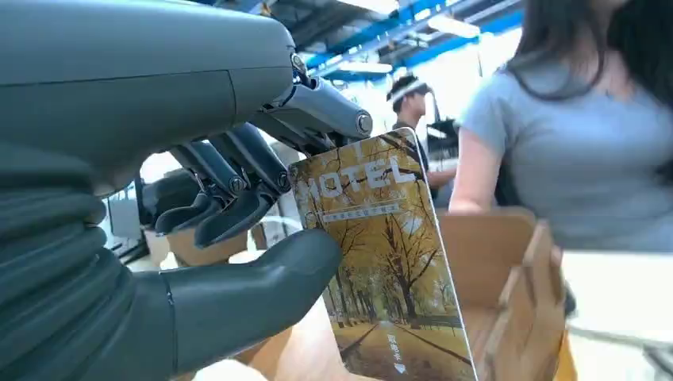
From this vantage point, how far off is the surface at x=171, y=202? Answer in cm.
That's 64 cm.

What's the distance between the surface at x=177, y=197 and the surface at x=595, y=21? Answer in cm.
That's roughly 79 cm.

Find how much deeper the surface at x=595, y=21 is than the surface at x=454, y=246 in this image. Answer in cm.
35 cm farther.

Tell me the distance from the viewpoint to the surface at x=177, y=197. Answer in cm.
About 64 cm from the camera.

